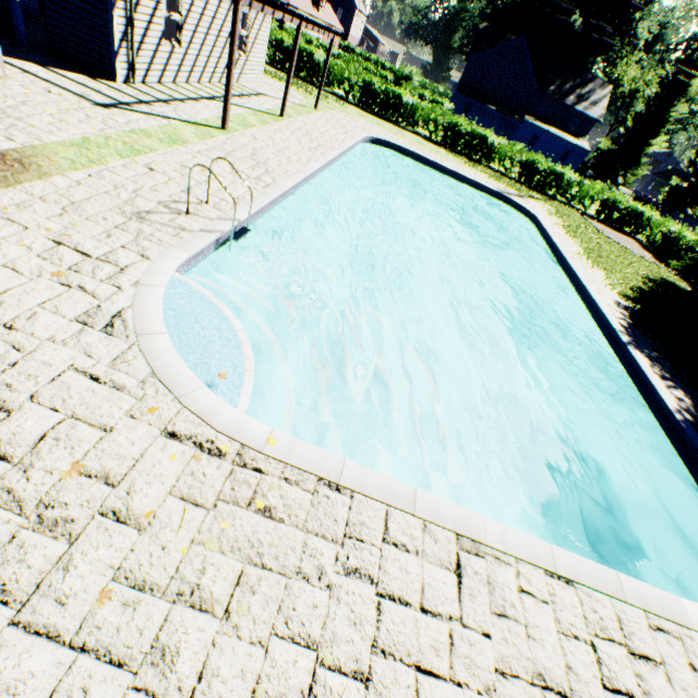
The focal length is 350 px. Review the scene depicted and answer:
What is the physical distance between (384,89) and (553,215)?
560 inches

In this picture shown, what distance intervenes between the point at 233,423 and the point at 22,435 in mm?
1682

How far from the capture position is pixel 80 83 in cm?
909

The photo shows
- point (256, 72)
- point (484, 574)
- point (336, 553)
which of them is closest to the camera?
point (336, 553)

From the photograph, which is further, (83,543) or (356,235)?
(356,235)

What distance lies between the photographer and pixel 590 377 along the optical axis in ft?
32.8

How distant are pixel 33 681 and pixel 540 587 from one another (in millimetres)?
4096

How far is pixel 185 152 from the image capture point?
8289 mm

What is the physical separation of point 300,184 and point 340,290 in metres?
3.21

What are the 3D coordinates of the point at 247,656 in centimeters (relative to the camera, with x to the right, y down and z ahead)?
(-71, 213, 242)

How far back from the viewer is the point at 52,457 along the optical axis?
9.40 feet

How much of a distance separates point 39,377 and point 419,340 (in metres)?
8.52

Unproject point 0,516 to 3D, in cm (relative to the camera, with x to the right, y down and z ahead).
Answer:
(-249, 120, 249)

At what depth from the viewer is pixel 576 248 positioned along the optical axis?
52.4 ft

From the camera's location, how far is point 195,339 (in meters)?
4.40

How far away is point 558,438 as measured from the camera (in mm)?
9000

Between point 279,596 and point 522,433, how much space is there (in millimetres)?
7621

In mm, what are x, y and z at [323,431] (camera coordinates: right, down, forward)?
(-364, 1170, 4961)

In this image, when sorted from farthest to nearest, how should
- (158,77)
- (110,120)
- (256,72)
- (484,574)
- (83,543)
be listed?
1. (256,72)
2. (158,77)
3. (110,120)
4. (484,574)
5. (83,543)

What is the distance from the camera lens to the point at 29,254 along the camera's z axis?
433 cm

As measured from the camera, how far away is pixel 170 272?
4.95 metres

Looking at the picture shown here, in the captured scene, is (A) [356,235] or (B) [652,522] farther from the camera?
(A) [356,235]

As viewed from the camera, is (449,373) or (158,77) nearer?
(449,373)
